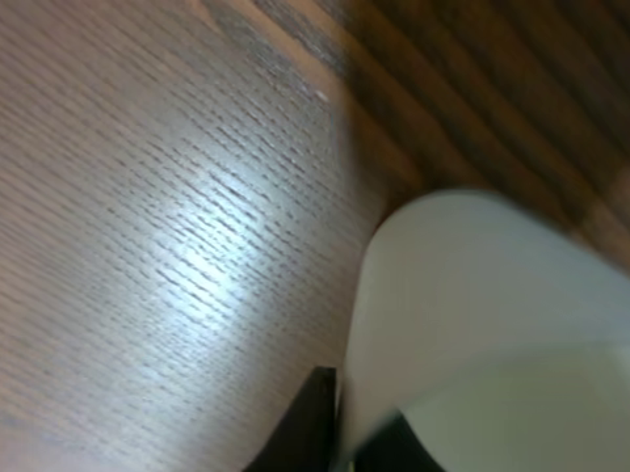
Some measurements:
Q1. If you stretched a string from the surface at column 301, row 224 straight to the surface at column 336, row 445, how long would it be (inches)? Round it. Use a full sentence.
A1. The surface at column 301, row 224 and the surface at column 336, row 445 sit about 3 in from each other.

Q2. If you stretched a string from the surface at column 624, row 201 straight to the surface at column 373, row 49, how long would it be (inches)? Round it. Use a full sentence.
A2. The surface at column 624, row 201 and the surface at column 373, row 49 sit about 4 in from each other.

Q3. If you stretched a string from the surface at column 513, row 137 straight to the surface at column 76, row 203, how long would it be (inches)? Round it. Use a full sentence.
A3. The surface at column 513, row 137 and the surface at column 76, row 203 sit about 6 in from each other.

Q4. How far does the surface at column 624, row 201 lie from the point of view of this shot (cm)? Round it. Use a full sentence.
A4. Seen from the camera, the surface at column 624, row 201 lies at a depth of 13 cm.

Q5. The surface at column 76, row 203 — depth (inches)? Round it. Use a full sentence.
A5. The surface at column 76, row 203 lies at roughly 6 in from the camera.

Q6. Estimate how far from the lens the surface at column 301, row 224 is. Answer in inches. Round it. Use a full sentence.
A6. The estimated depth of the surface at column 301, row 224 from the camera is 6 in.

